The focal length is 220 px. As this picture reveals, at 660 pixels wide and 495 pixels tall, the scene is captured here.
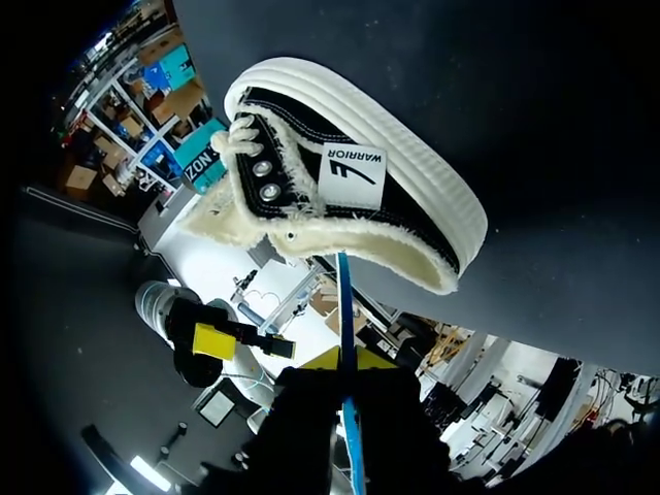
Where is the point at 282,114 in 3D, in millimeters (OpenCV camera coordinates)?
(-40, -96, 112)

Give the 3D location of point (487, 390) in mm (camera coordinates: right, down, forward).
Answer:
(2557, 2275, 2740)

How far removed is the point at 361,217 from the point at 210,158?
0.46 meters

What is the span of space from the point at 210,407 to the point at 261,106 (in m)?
2.12

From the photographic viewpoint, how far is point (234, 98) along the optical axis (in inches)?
4.76

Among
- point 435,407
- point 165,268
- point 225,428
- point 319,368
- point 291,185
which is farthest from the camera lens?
point 165,268

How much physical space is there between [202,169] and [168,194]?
3364 mm

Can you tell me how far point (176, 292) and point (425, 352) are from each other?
257.6cm

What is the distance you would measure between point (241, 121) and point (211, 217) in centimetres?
7.8

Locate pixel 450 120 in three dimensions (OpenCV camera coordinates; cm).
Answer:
(5.4, -7.3, 8.4)

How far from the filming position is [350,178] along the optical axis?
10.5cm

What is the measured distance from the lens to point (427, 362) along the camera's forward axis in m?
2.59

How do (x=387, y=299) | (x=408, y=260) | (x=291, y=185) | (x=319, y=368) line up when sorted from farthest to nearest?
(x=387, y=299) > (x=408, y=260) > (x=291, y=185) > (x=319, y=368)

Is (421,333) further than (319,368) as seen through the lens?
Yes

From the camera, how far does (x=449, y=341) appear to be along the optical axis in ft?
8.78

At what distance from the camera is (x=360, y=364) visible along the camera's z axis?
88mm

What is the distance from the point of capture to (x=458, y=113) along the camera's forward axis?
3.02 inches

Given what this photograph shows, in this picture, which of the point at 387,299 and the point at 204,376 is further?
the point at 387,299

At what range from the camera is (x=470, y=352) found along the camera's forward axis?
1535 millimetres

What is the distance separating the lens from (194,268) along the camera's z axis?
2.77 m

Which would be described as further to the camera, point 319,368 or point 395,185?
point 395,185

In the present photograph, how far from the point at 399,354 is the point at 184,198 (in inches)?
155.84

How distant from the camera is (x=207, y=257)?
2.83 m
